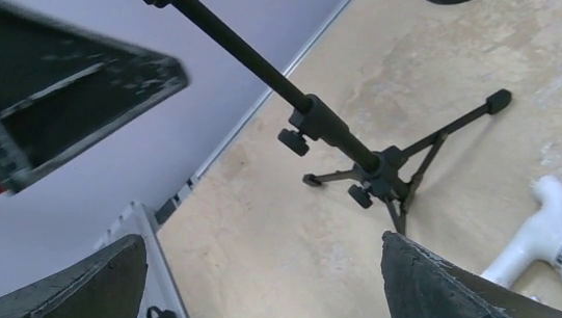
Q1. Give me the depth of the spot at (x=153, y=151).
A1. Somewhere near 0.614 m.

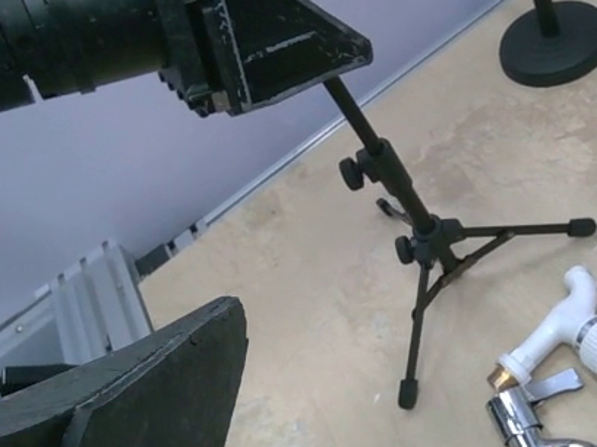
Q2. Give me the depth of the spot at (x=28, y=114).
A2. Somewhere near 0.633 m.

